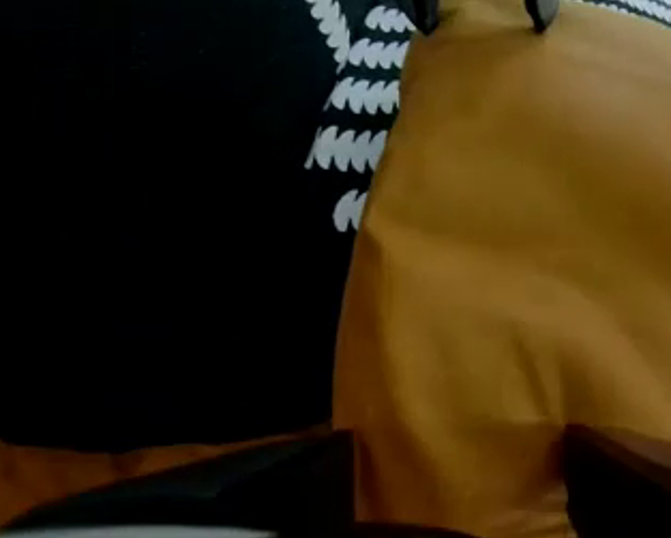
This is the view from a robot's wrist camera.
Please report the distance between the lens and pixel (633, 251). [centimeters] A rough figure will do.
It's 9 centimeters away.
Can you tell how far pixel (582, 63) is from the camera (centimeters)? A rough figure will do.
12 centimeters or so.
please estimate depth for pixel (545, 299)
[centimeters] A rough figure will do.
About 9 centimeters.
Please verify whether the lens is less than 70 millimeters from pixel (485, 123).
No.
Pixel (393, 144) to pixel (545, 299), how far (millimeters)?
Approximately 111 millimeters.
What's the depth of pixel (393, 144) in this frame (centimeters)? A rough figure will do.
I'd estimate 16 centimeters.
